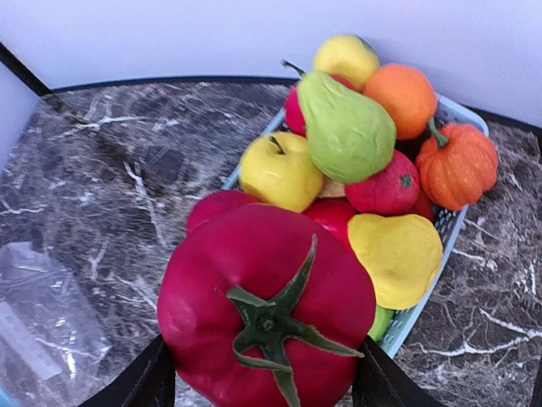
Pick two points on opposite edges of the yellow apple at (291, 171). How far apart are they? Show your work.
Physical span ≈ 7.4 cm
Endpoints: (242, 156), (323, 182)
Apparent span = √((323 - 242)² + (182 - 156)²) = 85 px
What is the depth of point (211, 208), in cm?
21.7
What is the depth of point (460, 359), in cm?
24.0
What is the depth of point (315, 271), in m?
0.085
